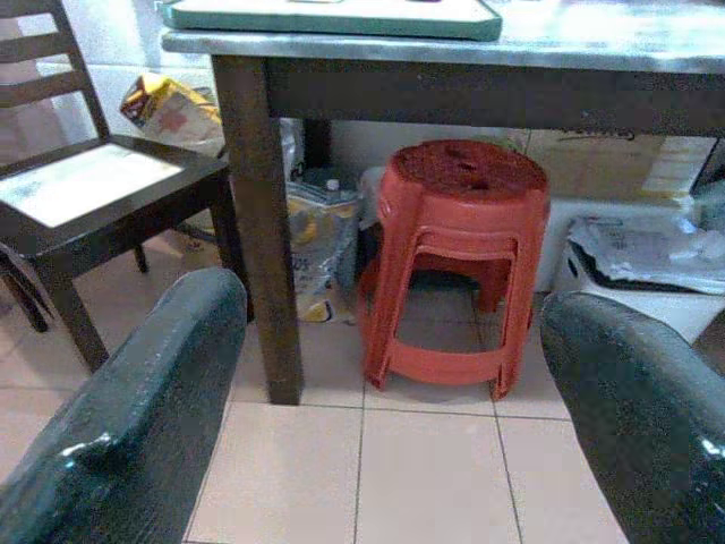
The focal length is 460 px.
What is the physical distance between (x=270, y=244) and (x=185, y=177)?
0.293 metres

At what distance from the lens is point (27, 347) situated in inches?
41.04

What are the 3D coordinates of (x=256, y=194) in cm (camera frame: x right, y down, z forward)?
(-15.2, -10.3, 63.0)

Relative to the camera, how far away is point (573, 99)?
1.720 ft

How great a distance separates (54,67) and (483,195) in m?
1.136

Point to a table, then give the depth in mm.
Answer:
(453, 69), 513 mm

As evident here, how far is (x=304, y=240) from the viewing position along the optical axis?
98.9 cm

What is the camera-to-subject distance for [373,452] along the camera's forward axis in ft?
2.881

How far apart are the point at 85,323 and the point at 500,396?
2.612ft

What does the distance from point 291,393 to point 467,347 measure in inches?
16.79

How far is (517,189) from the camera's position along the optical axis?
0.759m

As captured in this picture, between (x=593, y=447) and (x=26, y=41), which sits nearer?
(x=593, y=447)

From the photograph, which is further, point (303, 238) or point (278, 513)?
point (303, 238)

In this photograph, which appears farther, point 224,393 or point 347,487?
point 347,487

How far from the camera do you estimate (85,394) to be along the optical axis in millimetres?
60

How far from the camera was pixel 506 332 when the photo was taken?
0.865 m

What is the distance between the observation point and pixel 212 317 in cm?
8.0

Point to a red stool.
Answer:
(458, 265)

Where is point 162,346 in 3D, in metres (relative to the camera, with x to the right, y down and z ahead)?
(-0.031, 0.011, 0.068)
